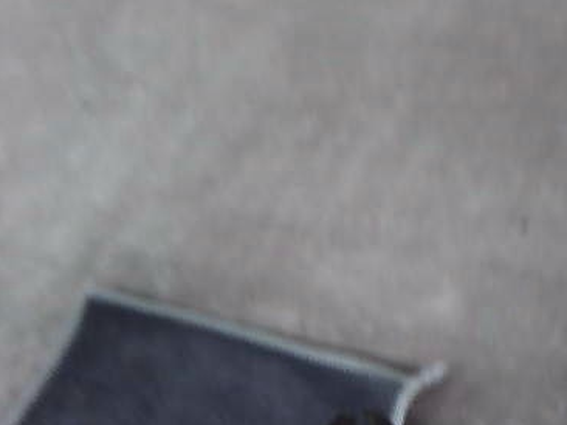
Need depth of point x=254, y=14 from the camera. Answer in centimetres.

Looks like 60.6 centimeters.

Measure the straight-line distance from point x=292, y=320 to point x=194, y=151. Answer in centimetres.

I get 18.8 centimeters.

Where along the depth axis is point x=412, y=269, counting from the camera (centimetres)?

Close to 36.4 centimeters.

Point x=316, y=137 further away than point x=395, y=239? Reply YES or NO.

YES

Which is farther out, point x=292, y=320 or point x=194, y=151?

Point x=194, y=151 is further away.

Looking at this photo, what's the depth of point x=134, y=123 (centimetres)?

The camera is 58.8 centimeters from point x=134, y=123.

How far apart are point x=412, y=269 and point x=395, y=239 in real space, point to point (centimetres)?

Somewhere around 2.4 centimeters.

